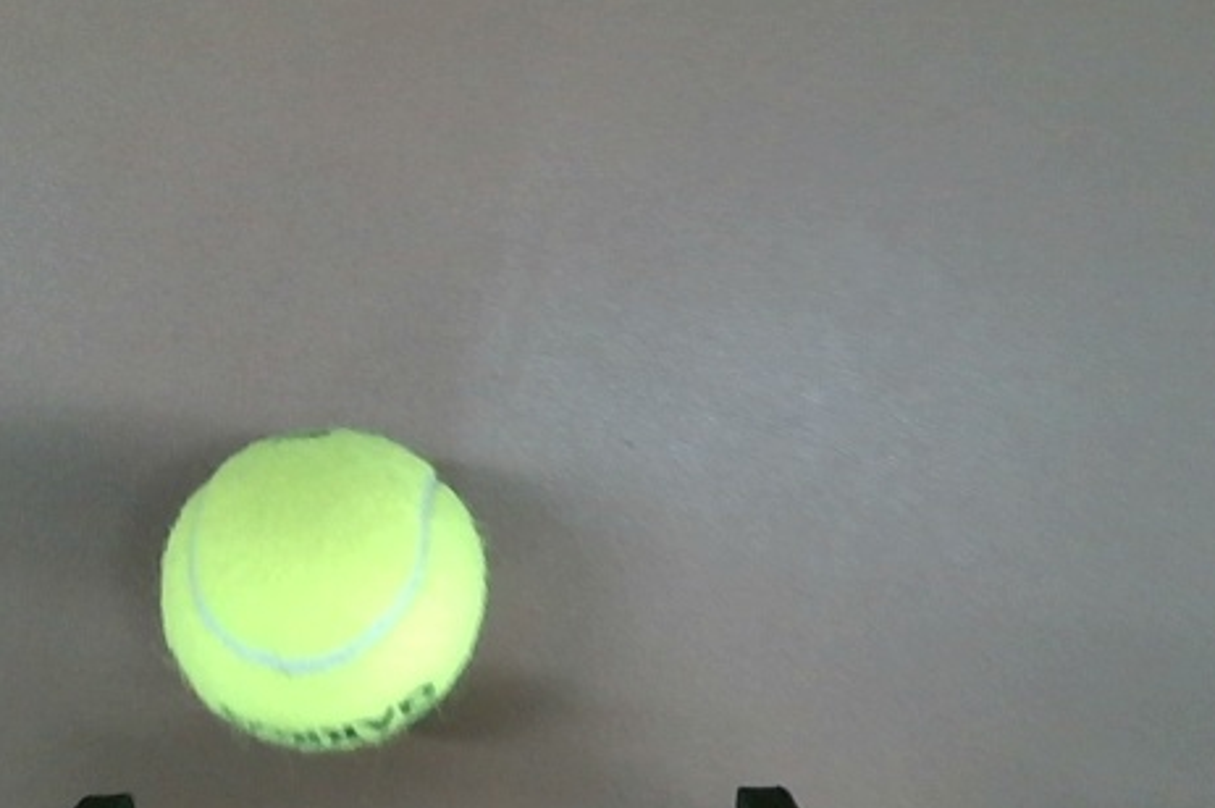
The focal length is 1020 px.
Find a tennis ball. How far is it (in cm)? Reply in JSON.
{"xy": [324, 588], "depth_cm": 18.7}
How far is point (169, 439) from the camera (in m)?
0.25
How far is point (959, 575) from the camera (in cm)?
25.2
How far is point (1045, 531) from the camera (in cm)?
25.2
